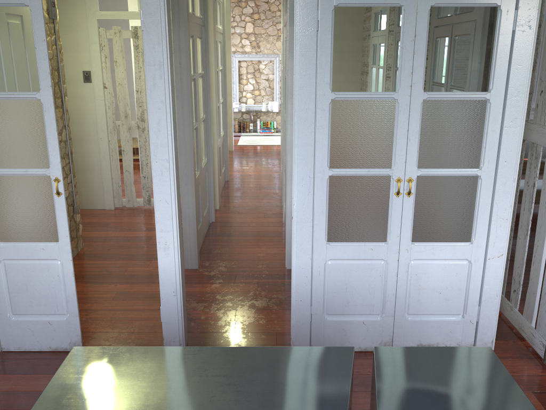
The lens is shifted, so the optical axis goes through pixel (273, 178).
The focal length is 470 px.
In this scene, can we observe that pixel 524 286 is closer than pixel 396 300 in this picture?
No

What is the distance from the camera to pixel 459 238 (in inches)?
110

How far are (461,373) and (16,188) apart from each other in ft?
8.14

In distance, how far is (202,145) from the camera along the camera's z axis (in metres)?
5.07

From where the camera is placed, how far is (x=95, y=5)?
511cm

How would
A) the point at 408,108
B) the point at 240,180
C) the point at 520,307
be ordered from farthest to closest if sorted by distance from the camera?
the point at 240,180
the point at 520,307
the point at 408,108

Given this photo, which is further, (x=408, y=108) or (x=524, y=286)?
(x=524, y=286)

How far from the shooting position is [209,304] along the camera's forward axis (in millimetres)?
3546

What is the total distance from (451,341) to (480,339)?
0.17m

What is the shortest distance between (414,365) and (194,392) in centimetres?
84

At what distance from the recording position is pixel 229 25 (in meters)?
8.57

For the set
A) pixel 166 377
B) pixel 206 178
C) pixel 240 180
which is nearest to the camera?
pixel 166 377

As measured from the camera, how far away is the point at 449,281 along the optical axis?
2.87m

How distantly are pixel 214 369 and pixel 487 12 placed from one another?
2.20m

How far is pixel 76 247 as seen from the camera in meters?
4.41

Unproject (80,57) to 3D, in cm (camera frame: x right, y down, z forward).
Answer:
(-214, -134, 526)

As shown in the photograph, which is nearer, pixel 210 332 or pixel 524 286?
pixel 210 332

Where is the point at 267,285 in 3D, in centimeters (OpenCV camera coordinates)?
(-4, 87, 384)

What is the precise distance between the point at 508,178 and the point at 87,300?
3.05 m

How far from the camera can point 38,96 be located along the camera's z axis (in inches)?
101

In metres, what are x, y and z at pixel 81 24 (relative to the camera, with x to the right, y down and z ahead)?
(-2.09, -1.69, 5.17)

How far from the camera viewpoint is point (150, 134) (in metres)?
2.62

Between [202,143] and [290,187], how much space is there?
1.39 meters
